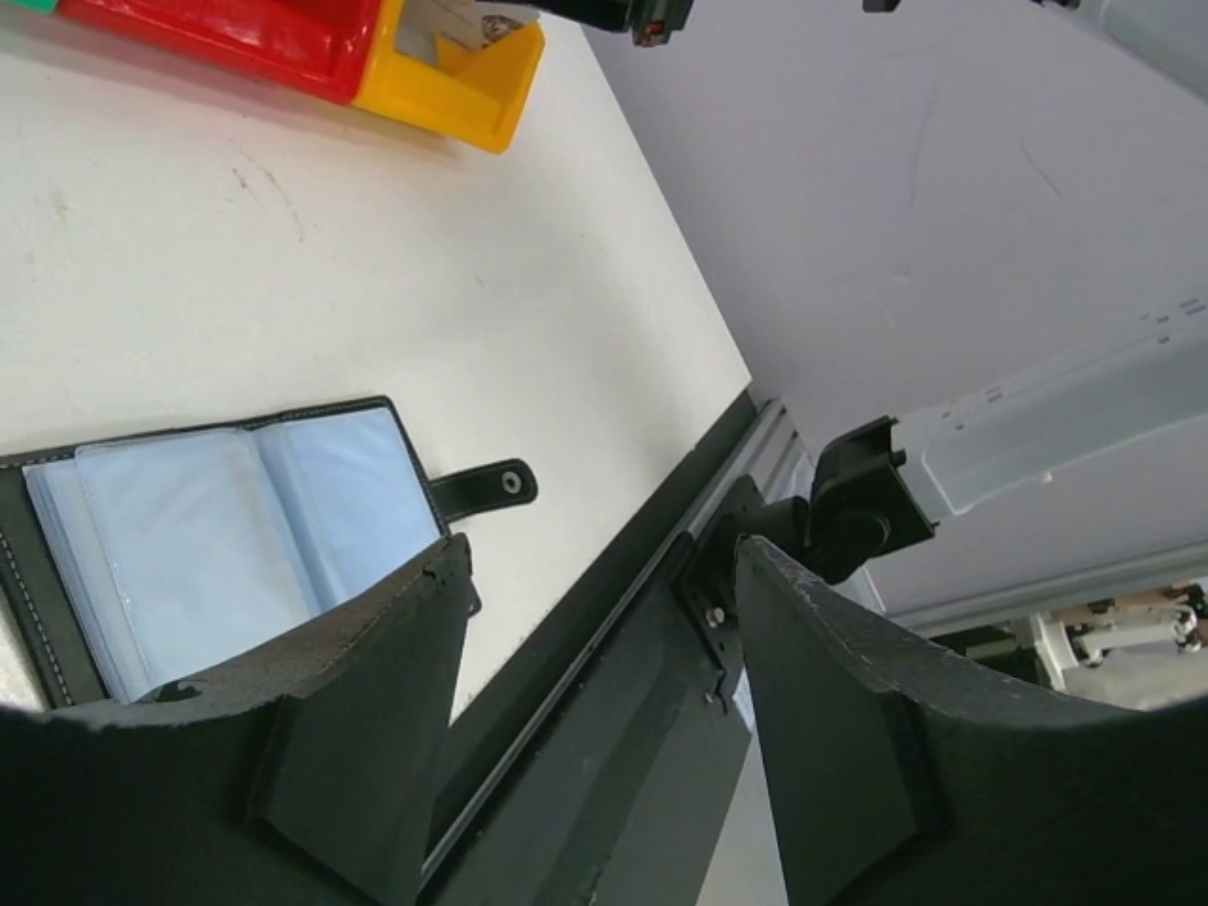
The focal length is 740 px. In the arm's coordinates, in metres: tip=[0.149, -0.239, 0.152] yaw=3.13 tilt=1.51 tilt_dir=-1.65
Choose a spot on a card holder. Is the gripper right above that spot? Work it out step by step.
Card holder: pixel (161, 552)
Where the gripper would land: (214, 683)
Error right in the image ≈ -0.029 m
Error up in the image ≈ 0.031 m
Image right, in the arm's axes = (cos(yaw), sin(yaw)) = (cos(3.13), sin(3.13)) = (-1.000, 0.012)
Image up, in the arm's axes = (-sin(yaw), cos(yaw)) = (-0.012, -1.000)
Move = error right * image right + error up * image up = -0.029 * (-1.000, 0.012) + 0.031 * (-0.012, -1.000) = (0.029, -0.031) m
New position = tip + move = (0.149, -0.239) + (0.029, -0.031) = (0.178, -0.270) m
Distance to move = sqrt(0.029^2 + (-0.031)^2) = 0.042 m
Lined up (within 0.02 m)? 0.042 >= 0.02, so no
